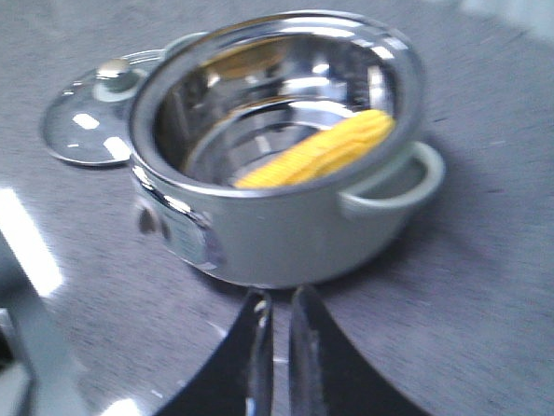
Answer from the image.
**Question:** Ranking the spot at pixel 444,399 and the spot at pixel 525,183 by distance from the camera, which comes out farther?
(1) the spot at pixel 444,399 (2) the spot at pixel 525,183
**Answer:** 2

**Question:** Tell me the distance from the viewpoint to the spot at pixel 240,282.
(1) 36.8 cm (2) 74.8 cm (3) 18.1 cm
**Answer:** 1

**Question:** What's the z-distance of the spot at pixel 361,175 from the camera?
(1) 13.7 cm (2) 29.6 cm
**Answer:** 2

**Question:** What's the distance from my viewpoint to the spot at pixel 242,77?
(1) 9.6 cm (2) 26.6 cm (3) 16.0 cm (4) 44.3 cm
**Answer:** 4

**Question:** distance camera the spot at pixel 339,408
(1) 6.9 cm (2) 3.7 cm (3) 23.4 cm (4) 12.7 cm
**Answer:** 1

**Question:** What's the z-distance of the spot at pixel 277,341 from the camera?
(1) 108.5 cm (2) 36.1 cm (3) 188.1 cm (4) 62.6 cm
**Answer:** 2

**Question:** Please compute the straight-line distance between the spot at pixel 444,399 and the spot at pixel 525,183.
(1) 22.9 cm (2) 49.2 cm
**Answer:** 1

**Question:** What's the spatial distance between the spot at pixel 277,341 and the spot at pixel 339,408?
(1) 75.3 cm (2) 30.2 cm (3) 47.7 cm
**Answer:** 2

